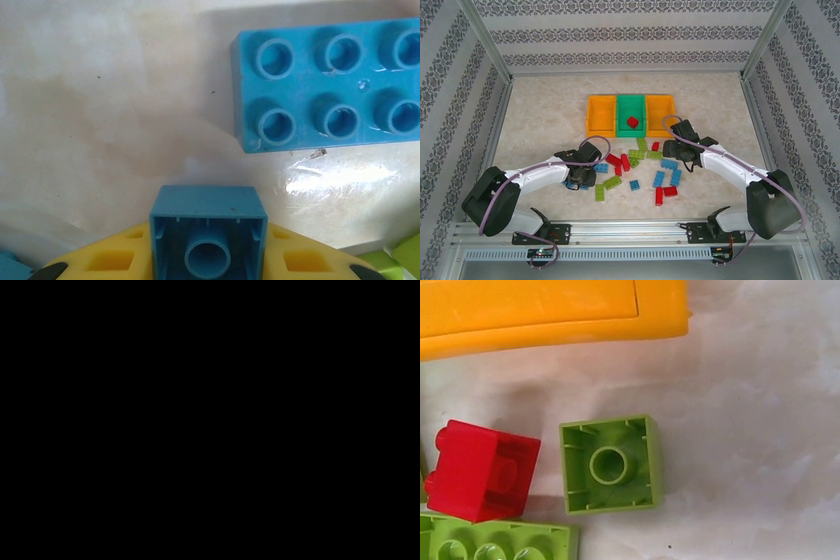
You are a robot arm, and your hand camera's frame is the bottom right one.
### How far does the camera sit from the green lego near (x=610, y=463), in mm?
142 mm.

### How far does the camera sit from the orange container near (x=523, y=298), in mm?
125 mm.

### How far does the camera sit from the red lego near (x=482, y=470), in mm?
132 mm.

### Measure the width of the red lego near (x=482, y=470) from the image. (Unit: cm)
3.5 cm.

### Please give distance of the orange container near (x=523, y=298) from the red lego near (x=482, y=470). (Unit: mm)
57 mm.

